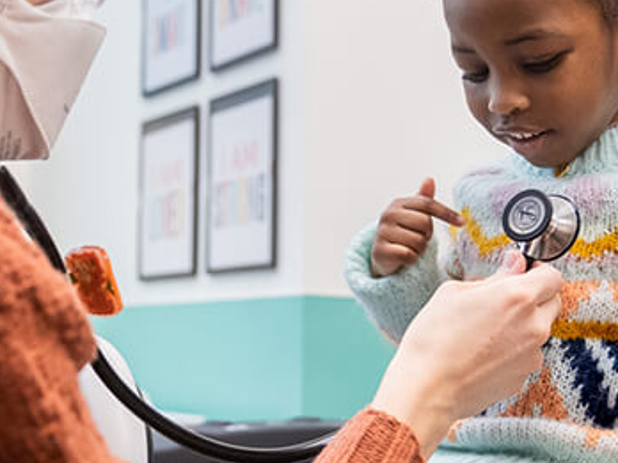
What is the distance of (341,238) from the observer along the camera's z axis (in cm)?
255

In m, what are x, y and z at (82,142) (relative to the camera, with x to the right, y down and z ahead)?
(-0.69, -0.27, 3.57)

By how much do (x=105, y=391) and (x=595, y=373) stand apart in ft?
1.54

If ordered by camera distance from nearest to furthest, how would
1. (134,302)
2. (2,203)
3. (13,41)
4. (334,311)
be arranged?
(2,203)
(13,41)
(334,311)
(134,302)

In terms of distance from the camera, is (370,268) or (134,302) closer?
(370,268)

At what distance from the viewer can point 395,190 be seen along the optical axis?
258 cm

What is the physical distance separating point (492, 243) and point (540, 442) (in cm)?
20

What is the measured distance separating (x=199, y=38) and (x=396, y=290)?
1924 millimetres

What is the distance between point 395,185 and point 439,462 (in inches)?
59.4

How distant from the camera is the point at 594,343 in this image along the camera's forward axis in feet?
3.39

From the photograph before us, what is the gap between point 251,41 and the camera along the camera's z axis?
8.93 feet

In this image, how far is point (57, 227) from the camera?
146 inches

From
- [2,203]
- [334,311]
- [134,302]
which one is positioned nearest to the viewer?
[2,203]

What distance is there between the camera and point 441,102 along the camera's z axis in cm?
262

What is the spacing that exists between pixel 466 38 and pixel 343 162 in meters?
1.49

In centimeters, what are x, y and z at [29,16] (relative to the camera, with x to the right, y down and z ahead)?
(-20, -15, 82)

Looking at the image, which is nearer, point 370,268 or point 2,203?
point 2,203

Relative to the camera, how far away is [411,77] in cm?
261

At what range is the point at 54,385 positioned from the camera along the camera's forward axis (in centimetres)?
56

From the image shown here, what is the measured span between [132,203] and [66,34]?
2455 mm

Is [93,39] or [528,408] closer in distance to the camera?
[93,39]

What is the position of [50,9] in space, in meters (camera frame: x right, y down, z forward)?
(-0.19, -0.16, 0.84)

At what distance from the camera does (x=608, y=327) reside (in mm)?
1030
